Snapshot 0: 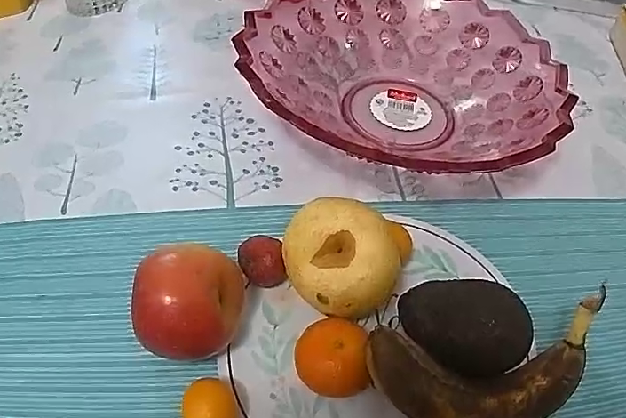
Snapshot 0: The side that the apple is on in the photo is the left.
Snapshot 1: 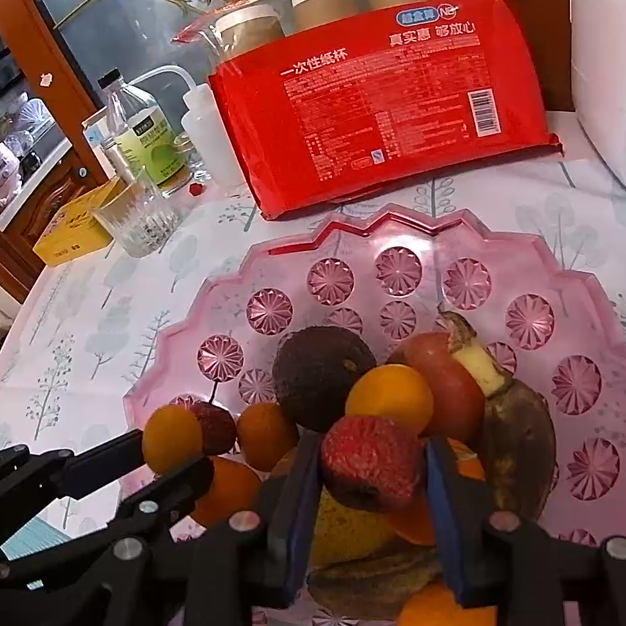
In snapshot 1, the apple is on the right.
